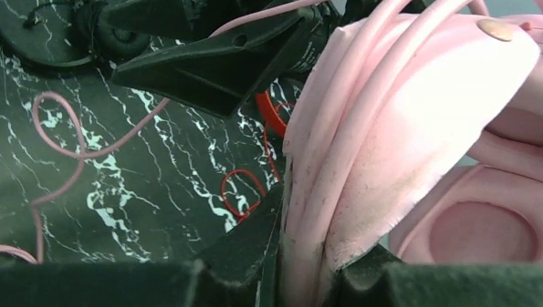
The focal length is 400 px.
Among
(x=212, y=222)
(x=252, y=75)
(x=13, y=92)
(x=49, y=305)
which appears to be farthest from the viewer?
(x=212, y=222)

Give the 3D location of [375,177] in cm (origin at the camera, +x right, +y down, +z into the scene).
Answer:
(2.4, 0.5, 8.8)

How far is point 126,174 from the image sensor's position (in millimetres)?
544

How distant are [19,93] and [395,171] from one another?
0.524m

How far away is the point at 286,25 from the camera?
0.224m

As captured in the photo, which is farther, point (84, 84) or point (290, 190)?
point (84, 84)

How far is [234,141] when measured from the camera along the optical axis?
679 millimetres

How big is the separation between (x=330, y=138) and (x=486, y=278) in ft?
0.206

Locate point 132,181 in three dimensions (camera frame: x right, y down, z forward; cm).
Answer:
(-18.3, 3.7, 54.5)

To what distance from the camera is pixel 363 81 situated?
100 millimetres

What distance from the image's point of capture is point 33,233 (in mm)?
456

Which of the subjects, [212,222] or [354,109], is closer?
[354,109]

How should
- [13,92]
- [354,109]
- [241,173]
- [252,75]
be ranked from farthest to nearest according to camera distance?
[241,173] → [13,92] → [252,75] → [354,109]

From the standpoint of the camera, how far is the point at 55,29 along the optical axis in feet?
1.771

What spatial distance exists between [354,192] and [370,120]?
0.017 meters

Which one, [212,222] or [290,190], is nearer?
[290,190]

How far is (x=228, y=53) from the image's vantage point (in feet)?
0.782

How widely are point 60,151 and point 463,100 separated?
1.658 feet

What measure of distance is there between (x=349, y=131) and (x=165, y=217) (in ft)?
1.655

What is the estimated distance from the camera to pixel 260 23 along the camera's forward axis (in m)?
0.234

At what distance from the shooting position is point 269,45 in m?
0.238

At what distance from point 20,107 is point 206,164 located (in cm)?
25.2

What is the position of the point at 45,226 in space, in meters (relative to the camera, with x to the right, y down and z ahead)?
(-0.251, 0.081, 0.465)
